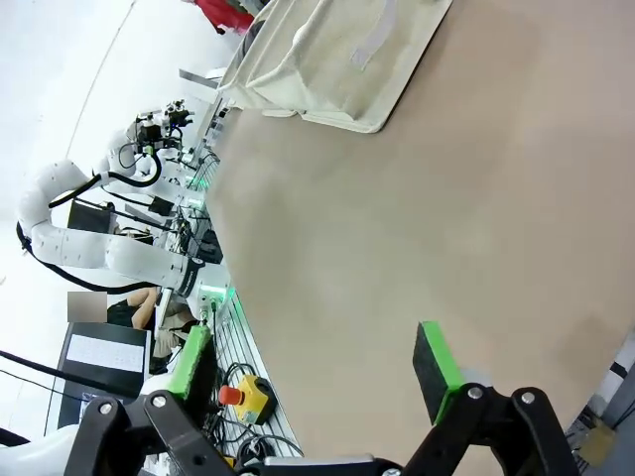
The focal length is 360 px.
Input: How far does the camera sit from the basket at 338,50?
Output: 0.328 meters.
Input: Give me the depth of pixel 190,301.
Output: 1.062 meters.
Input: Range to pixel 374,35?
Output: 0.332 meters.
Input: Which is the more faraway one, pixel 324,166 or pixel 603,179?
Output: Pixel 324,166.
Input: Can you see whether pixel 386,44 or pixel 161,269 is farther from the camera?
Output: Pixel 161,269.
